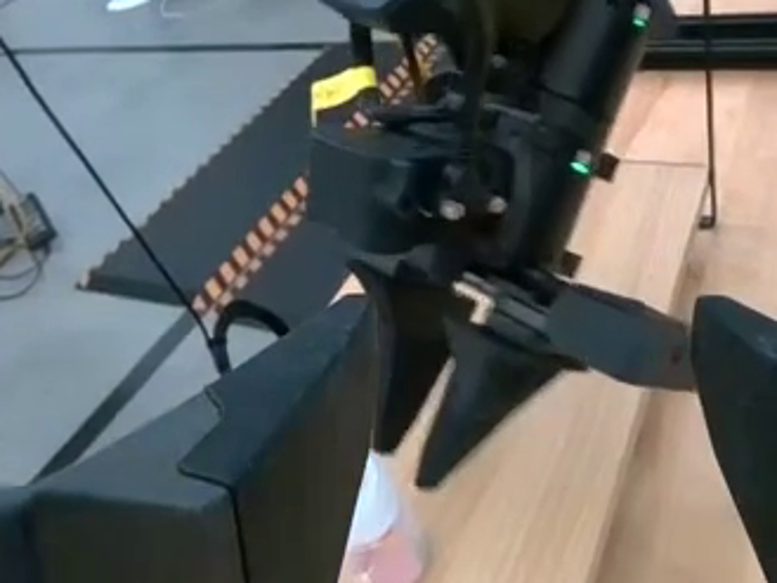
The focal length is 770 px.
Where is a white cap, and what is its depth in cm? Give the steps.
Location: (374, 515)
Edge pixels: (369, 543), (385, 469)
Apparent span = sqrt((385 - 369)^2 + (543 - 469)^2) = 76 px
Actual span: about 2.7 cm
Distance = focal length * actual span / apparent span = 770 * 2.7 / 76 = 27.4 cm
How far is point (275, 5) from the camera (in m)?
3.654
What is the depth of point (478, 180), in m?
0.238
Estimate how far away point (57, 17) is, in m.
4.294
